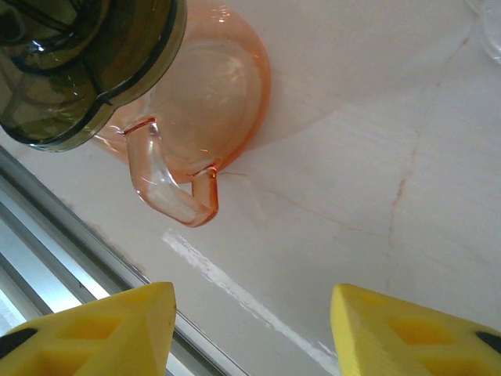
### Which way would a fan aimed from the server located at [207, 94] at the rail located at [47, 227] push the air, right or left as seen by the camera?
left

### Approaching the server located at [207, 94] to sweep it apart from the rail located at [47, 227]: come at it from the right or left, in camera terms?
left

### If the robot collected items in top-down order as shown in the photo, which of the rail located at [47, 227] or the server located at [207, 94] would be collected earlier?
the server

